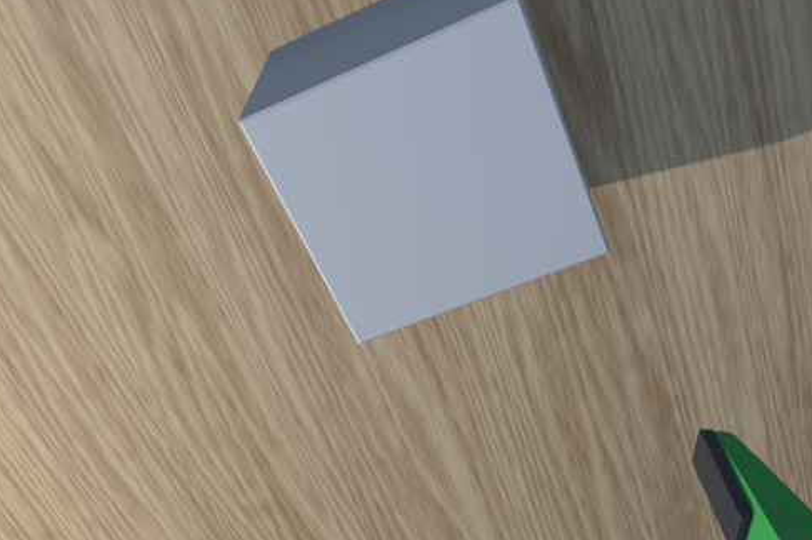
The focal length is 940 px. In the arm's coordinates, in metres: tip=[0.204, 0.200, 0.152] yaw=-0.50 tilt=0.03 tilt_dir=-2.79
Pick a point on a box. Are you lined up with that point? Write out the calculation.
Box: pixel (424, 150)
Where the gripper would land: (349, 143)
Offset right in the picture: about 0.017 m
Offset up in the picture: about -0.001 m
Picture right, in the arm's axes = (cos(yaw), sin(yaw)) = (cos(-0.50), sin(-0.50)) = (0.878, -0.479)
Picture up, in the arm's axes = (-sin(yaw), cos(yaw)) = (0.479, 0.878)
Move = offset right * picture right + offset up * picture up = 0.017 * (0.878, -0.479) + (-0.001) * (0.479, 0.878) = (0.014, -0.009) m
New position = tip + move = (0.204, 0.200) + (0.014, -0.009) = (0.218, 0.191) m
Length of the move = sqrt(0.014^2 + (-0.009)^2) = 0.017 m
Lined up (within 0.02 m)? 0.017 < 0.02, so yes
